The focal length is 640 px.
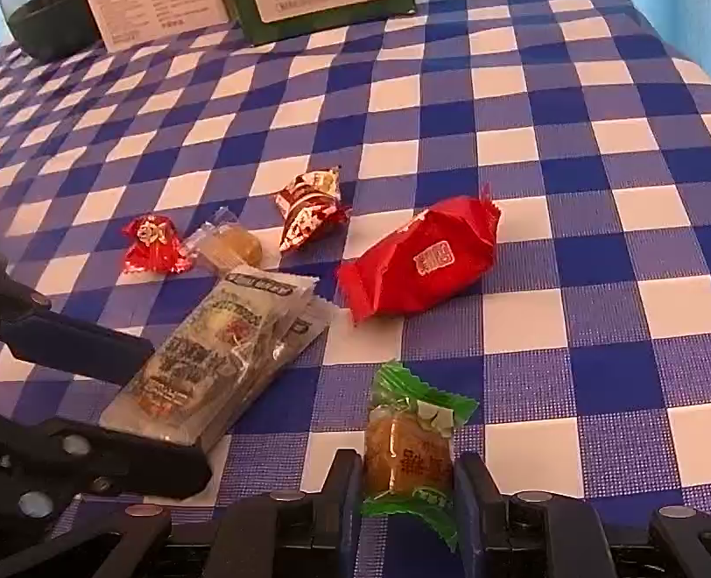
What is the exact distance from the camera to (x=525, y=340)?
0.701 feet

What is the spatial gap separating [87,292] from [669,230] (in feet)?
0.850

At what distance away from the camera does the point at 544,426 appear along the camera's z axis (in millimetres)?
188

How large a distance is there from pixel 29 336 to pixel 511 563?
0.170m

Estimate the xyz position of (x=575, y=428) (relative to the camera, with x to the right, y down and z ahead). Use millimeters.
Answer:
(65, 42, 185)

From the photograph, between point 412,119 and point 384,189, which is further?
point 412,119

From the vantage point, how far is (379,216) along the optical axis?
0.924 feet

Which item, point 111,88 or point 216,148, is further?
point 111,88

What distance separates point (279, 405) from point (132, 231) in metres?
0.142

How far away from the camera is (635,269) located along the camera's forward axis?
0.732 feet

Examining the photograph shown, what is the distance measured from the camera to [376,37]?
41.5cm

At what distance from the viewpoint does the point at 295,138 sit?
34.3 centimetres

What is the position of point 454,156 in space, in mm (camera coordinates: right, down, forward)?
(46, -62, 300)

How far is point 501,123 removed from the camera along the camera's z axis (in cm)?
31.0

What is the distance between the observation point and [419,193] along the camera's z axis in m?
0.286

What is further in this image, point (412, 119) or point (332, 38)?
point (332, 38)

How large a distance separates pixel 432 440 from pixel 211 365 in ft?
0.315

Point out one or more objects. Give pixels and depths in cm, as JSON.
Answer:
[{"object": "green-wrapped candy", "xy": [410, 446], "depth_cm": 14.0}]
